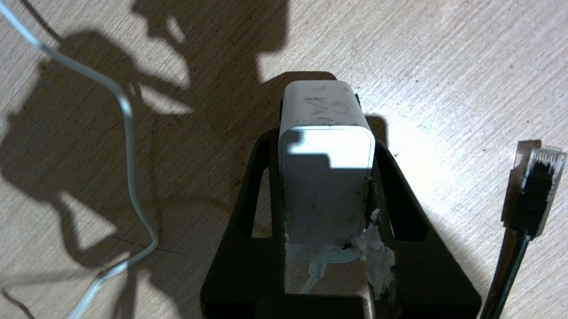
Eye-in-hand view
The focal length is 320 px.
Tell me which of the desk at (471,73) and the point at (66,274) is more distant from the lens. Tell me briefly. The point at (66,274), I'd say.
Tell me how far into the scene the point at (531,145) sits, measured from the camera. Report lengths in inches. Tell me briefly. I'd say 6.0 inches.
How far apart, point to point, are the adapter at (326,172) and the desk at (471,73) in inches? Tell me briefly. About 3.7 inches.
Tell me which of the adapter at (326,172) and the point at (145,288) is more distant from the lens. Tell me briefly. The point at (145,288), by depth.
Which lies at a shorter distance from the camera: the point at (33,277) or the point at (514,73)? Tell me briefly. I'd say the point at (514,73).
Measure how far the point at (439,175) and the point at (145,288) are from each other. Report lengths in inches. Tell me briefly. It's about 6.3 inches.
